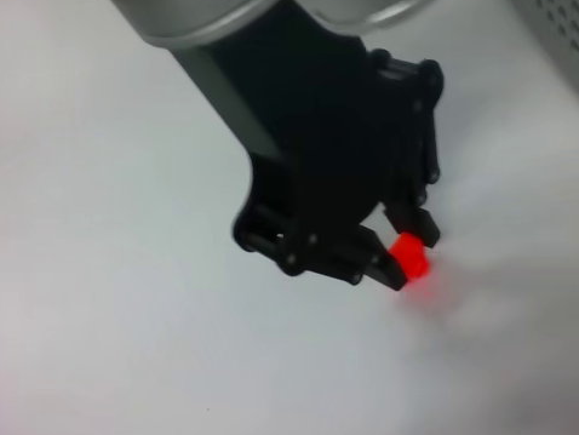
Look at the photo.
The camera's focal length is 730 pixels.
Question: Estimate, in the real 3D scene, the distance from the spot at pixel 177,176 to the spot at pixel 565,182.
A: 0.296 meters
B: 0.472 meters
C: 0.186 meters
D: 0.117 meters
Answer: C

Question: closer to camera: the spot at pixel 372,270 or the spot at pixel 177,176?
A: the spot at pixel 177,176
B: the spot at pixel 372,270
Answer: B

Question: What distance separates the spot at pixel 397,264 from the camera?
A: 0.278 meters
B: 1.738 meters
C: 0.512 meters
D: 0.943 meters
Answer: A

Question: From this vantage point, how far off is the spot at pixel 539,331?
A: 0.462 meters
B: 0.278 meters
Answer: B

